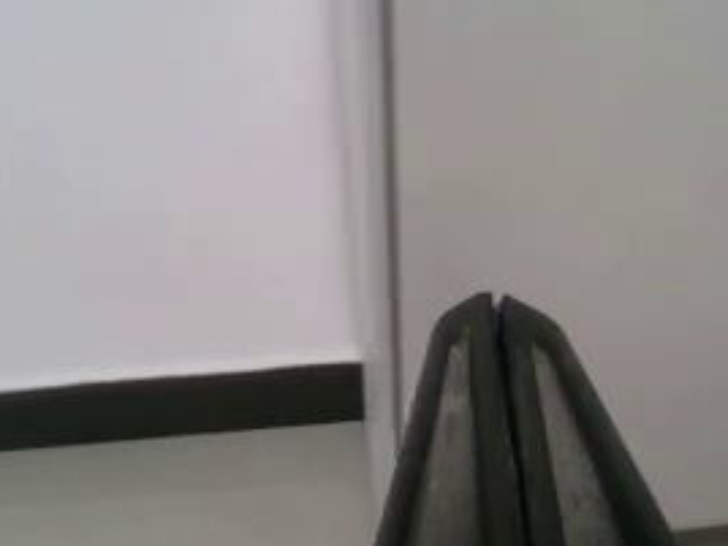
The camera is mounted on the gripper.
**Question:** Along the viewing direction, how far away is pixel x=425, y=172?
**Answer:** roughly 34.7 centimetres

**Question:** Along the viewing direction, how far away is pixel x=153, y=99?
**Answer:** roughly 57.1 centimetres

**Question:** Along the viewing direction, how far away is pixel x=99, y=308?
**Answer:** roughly 64.7 centimetres

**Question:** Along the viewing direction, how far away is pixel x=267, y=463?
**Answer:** roughly 68.9 centimetres

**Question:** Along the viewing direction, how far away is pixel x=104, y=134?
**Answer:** roughly 58.2 centimetres

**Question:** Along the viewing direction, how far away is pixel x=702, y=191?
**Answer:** roughly 36.5 centimetres

